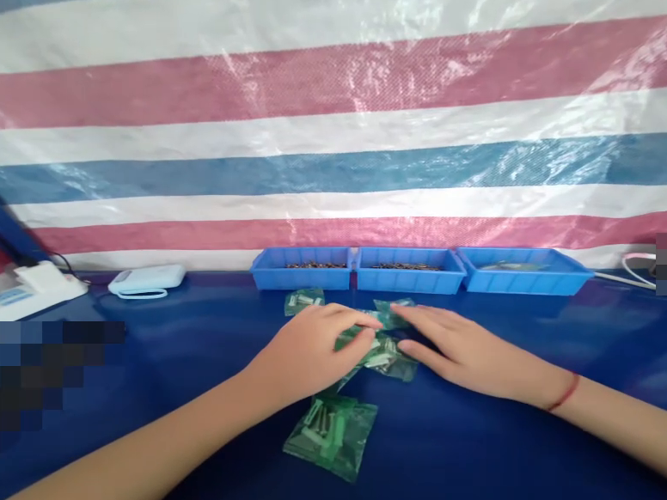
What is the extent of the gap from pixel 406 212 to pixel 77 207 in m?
0.553

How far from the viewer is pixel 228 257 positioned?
1.689 feet

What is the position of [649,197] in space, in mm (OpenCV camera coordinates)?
(424, -92, 387)

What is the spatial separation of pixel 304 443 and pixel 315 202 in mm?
401

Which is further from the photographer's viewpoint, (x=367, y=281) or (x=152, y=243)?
(x=152, y=243)

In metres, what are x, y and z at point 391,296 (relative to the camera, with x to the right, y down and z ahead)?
(0.090, 0.096, 0.410)

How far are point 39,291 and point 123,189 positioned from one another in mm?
237

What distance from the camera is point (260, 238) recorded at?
1.630ft

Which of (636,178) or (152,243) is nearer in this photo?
(636,178)

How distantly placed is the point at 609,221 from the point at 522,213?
0.127 m

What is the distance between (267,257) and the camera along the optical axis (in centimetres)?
45.8

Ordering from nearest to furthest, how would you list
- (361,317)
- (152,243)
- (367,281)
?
(361,317) → (367,281) → (152,243)

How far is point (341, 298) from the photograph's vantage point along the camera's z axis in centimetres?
40.5

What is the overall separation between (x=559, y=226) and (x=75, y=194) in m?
0.778

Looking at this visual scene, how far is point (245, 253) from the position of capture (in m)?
0.511

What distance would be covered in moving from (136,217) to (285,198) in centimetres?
27.4

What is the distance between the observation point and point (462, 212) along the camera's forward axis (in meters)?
0.439

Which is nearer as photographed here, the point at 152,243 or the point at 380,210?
the point at 380,210

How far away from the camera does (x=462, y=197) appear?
0.432 metres

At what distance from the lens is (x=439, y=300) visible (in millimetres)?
402

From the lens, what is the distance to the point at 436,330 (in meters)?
0.261

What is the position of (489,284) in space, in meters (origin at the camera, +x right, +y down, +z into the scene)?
(0.217, 0.064, 0.378)

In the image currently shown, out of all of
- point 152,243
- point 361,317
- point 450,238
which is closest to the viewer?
point 361,317
